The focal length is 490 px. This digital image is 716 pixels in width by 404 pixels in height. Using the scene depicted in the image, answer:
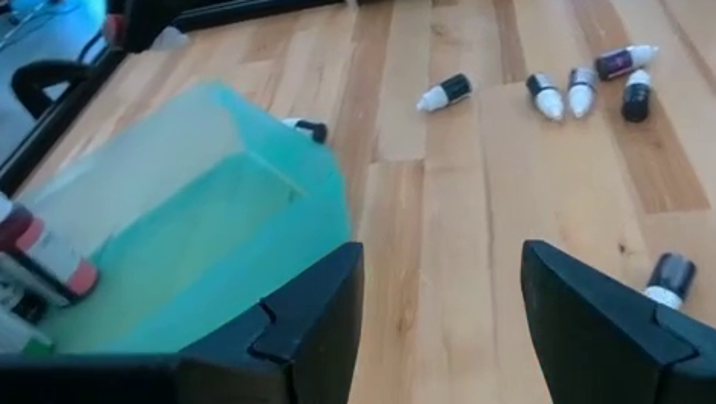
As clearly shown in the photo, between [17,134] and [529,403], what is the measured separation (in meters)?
2.799

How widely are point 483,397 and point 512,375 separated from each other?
18 millimetres

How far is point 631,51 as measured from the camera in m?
0.369

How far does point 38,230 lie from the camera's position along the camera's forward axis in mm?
341

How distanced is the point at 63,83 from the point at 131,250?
13.16 inches

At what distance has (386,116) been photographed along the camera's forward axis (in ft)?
1.387

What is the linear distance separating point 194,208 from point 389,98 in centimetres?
19.0

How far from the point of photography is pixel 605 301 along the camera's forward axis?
0.072m

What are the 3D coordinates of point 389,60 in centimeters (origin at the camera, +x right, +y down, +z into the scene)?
(3.1, -14.0, 48.2)

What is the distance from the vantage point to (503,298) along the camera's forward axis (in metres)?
0.280

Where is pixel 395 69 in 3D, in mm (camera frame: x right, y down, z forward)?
(36, -128, 469)

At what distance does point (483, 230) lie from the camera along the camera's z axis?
1.033 ft

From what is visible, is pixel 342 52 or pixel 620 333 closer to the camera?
pixel 620 333

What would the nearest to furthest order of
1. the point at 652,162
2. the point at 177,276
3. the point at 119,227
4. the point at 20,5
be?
1. the point at 652,162
2. the point at 177,276
3. the point at 119,227
4. the point at 20,5

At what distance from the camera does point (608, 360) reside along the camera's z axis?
0.219ft

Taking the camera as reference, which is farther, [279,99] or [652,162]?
[279,99]

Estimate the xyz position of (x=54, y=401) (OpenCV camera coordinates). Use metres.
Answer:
(-0.022, 0.014, 0.037)

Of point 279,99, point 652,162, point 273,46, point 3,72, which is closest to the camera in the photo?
point 652,162

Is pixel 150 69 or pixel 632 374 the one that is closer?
pixel 632 374

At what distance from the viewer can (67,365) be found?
38mm

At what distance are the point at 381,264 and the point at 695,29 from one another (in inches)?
13.20

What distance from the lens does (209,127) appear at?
0.423m

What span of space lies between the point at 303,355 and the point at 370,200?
11.68 inches
